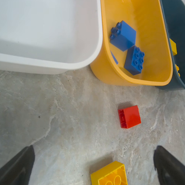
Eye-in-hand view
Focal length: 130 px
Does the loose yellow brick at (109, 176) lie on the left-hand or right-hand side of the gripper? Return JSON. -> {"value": "right"}
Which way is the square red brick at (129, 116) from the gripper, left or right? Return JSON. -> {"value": "right"}
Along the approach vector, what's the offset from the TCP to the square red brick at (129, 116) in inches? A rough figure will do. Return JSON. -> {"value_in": 4}
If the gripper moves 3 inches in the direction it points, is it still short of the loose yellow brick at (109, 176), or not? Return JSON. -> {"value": false}
